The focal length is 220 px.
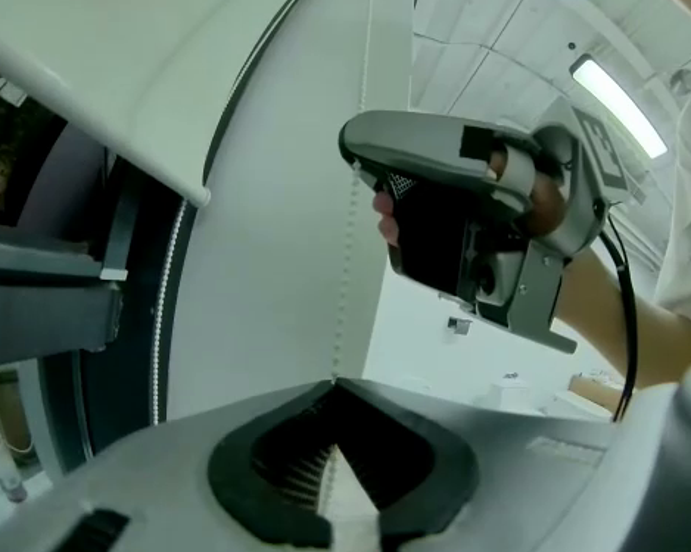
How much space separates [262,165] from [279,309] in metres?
0.170

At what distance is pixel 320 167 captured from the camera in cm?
23.8

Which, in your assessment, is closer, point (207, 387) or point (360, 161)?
point (360, 161)

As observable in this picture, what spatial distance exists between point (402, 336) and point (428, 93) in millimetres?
1902

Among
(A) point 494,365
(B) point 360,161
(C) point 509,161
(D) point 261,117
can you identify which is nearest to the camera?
(C) point 509,161

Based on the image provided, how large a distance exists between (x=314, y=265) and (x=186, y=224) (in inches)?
6.02

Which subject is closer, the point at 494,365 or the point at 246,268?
the point at 246,268

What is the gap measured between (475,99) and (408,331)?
187.4 cm

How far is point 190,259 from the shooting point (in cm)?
22.1

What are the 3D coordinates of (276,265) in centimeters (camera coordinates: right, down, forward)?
(-7.4, -1.1, 22.9)

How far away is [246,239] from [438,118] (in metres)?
0.209

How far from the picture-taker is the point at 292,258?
231 mm

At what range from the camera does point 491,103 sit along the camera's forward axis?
4.299 feet

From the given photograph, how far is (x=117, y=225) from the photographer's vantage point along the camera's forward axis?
144 mm

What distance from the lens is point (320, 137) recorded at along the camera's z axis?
0.789 feet

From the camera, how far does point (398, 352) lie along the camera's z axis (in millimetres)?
1653

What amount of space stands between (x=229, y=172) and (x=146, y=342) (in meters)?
0.219

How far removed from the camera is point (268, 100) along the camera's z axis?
240mm

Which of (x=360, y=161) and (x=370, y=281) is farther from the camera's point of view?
(x=370, y=281)

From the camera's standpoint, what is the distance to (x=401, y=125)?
3.81 inches

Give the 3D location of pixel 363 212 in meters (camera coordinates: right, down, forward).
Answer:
(0.020, -0.068, 0.236)

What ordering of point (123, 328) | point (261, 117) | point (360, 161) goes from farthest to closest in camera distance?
point (261, 117) → point (123, 328) → point (360, 161)

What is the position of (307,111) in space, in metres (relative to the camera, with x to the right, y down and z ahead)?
(-0.045, -0.211, 0.242)
